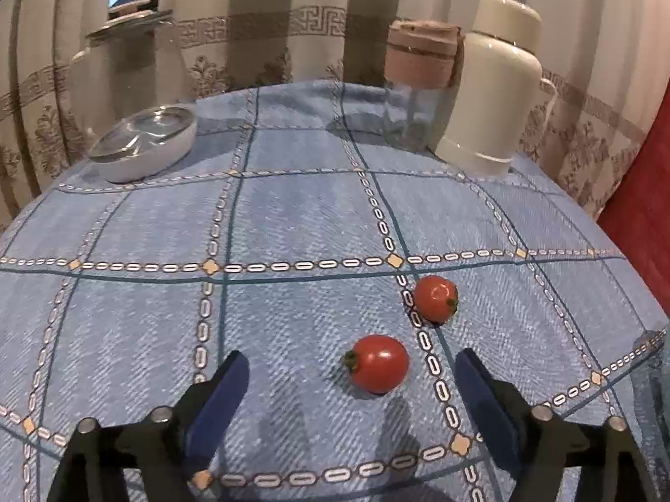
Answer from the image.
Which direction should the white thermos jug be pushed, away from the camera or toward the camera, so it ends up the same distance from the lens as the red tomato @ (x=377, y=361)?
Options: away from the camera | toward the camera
toward the camera
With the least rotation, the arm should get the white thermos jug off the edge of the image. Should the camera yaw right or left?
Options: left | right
left
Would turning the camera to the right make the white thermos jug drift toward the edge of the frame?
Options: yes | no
no
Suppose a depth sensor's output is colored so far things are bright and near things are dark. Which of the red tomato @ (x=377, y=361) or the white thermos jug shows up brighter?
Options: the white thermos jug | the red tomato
the white thermos jug
